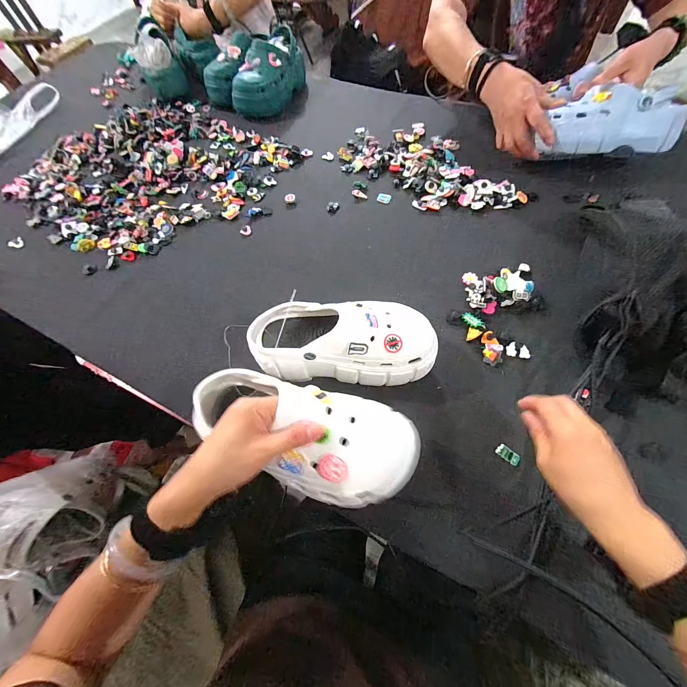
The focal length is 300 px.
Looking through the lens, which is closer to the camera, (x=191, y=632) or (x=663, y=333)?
(x=663, y=333)

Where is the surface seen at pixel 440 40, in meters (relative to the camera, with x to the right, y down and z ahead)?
(0.206, -0.643, 0.635)

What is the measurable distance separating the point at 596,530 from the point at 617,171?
68.9cm

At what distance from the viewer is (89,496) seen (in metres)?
0.533

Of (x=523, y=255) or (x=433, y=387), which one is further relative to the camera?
(x=523, y=255)

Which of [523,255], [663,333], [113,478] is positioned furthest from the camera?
[113,478]

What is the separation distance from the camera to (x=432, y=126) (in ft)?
2.322

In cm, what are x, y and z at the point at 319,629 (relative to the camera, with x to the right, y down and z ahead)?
(-3.1, 36.9, 38.5)

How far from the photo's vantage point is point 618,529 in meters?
0.239

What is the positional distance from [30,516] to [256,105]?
0.946 metres

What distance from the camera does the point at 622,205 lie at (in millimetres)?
565

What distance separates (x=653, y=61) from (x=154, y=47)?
1100mm

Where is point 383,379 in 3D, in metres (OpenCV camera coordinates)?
(0.053, 0.048, 0.398)

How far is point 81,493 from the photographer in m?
0.523

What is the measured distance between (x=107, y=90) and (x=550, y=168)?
1.243 meters

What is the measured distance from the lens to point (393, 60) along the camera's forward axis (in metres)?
1.309

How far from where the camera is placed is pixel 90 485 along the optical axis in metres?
0.546

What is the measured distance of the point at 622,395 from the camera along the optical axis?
393 mm

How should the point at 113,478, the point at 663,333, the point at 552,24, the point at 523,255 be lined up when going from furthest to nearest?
the point at 552,24, the point at 113,478, the point at 523,255, the point at 663,333

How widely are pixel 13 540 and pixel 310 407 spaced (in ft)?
1.659

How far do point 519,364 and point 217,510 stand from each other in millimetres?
638

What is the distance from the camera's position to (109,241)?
1.959ft

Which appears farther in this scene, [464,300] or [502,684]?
[502,684]
